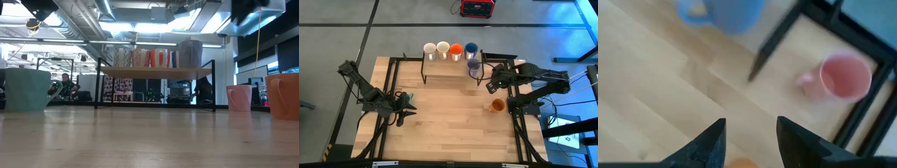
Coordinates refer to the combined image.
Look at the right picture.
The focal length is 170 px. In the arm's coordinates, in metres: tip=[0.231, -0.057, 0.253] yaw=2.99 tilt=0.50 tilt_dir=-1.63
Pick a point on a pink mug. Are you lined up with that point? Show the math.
Pink mug: at (844, 77)
Going straight down, the gripper lands at: (745, 122)
Gap right in the image: about 0.198 m
Gap up in the image: about 0.089 m
Image right, in the arm's axes = (cos(yaw), sin(yaw)) = (cos(2.99), sin(2.99)) = (-0.989, 0.151)
Image up, in the arm's axes = (-sin(yaw), cos(yaw)) = (-0.151, -0.989)
Move = gap right * image right + gap up * image up = 0.198 * (-0.989, 0.151) + 0.089 * (-0.151, -0.989) = (-0.209, -0.058) m
Goal = tip + move = (0.231, -0.057) + (-0.209, -0.058) = (0.022, -0.115) m
Length of the move = sqrt((-0.209)^2 + (-0.058)^2) = 0.217 m
Lined up (within 0.02 m)? 0.217 >= 0.02, so no
